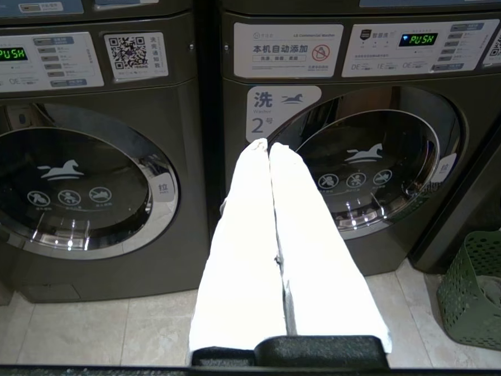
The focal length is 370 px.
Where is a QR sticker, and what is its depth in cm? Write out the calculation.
Pixel: (138, 61)
Endpoints: (109, 57), (165, 53)
Apparent size = √((165 − 109)² + (57 − 53)²) = 56 px
Real size ≈ 10.0 cm
Depth = focal length × real size ÷ apparent size = 370 × 10.0 ÷ 56 = 66.1 cm
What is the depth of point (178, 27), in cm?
64.9
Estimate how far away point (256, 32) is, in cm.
65.0
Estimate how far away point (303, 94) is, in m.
0.752
